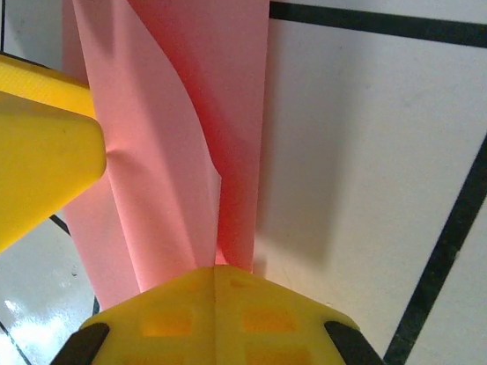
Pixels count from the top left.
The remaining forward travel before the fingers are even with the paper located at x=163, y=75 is 0.033 m.
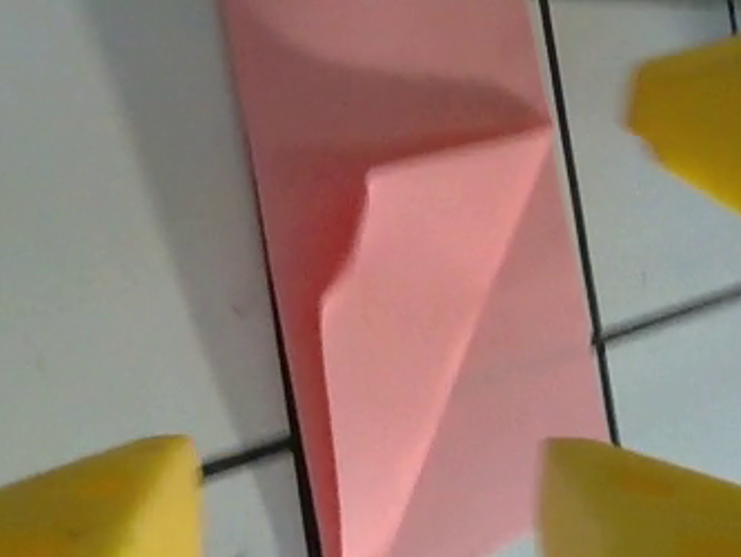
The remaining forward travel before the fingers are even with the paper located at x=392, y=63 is 0.131 m.
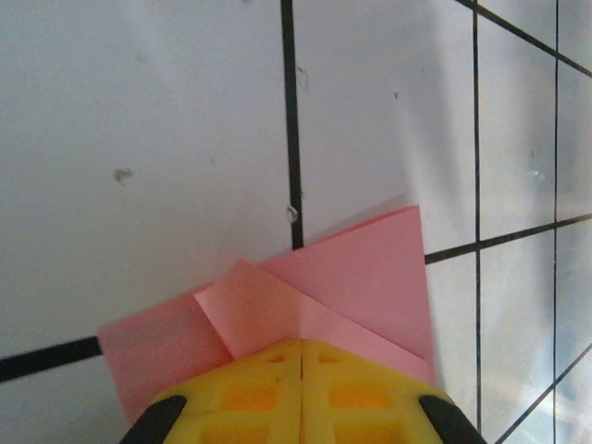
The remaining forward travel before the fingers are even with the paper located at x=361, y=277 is 0.023 m.
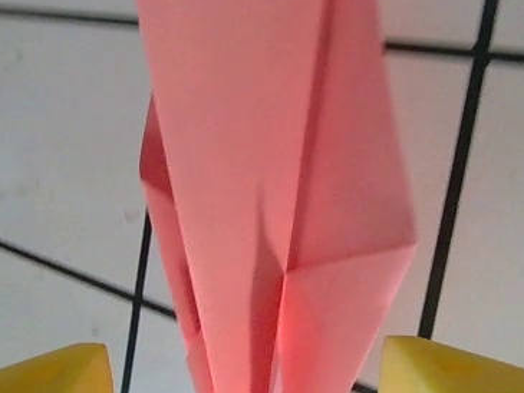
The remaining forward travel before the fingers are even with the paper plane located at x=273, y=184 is 0.074 m.
